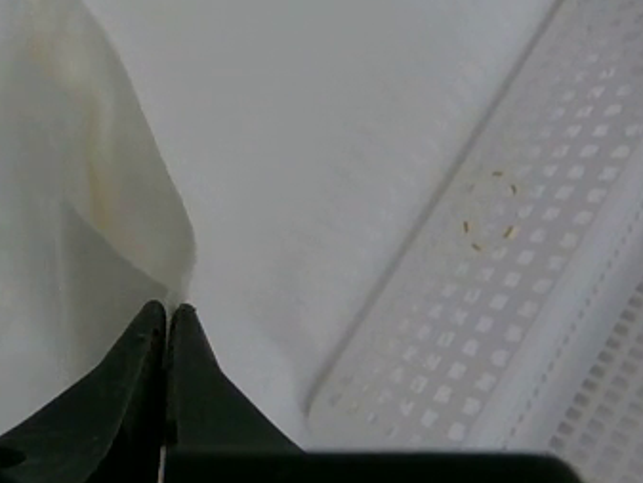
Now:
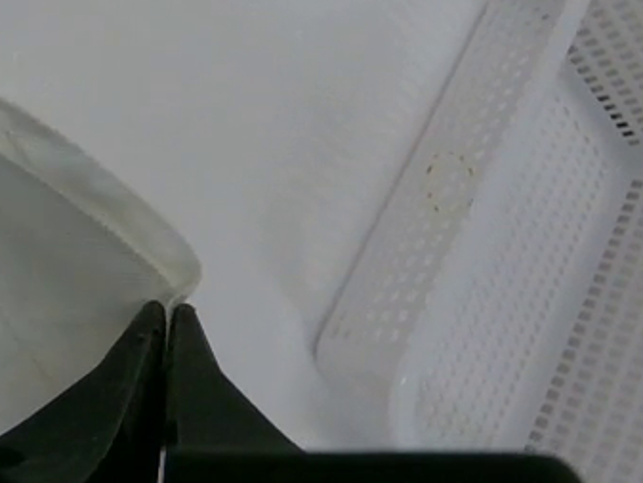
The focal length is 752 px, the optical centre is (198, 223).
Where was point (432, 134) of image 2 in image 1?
[483, 156]
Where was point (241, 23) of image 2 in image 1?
[270, 3]
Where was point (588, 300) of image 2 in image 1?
[612, 338]
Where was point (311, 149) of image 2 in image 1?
[337, 168]
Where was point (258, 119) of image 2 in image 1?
[276, 130]
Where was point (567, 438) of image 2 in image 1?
out of view
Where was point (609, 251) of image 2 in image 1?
out of view
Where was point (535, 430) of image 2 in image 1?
hidden
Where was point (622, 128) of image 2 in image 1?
out of view
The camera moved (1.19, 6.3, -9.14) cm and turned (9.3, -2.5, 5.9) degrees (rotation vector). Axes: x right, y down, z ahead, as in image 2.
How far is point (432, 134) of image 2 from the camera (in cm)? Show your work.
Same point in image 1: (483, 156)
Lens distortion: small
Corrected for the turn = (483, 156) rotated by (-9.3, 2.5, -5.9) degrees = (518, 247)
Disparity in y = 247 - 134 = 113 px
Pixels from centre = 247 - 223 = 24 px
Depth = (focal length * move down - pixels from centre * move ahead) / disparity = (752 * 6.3 - 24 * (-9.14)) / 113 = (4737.6 - (-219.36)) / 113 = 4956.96 / 113 = 43.9 cm
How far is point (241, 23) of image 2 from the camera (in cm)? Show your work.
Same point in image 1: (270, 3)
Lens distortion: small
Corrected for the turn = (270, 3) rotated by (-9.3, 2.5, -5.9) degrees = (284, 122)
Disparity in y = 122 - 23 = 99 px
Pixels from centre = 122 - 223 = -101 px
Depth = (focal length * move down - pixels from centre * move ahead) / disparity = (752 * 6.3 - (-101) * (-9.14)) / 99 = (4737.6 - 923.14) / 99 = 3814.46 / 99 = 38.5 cm
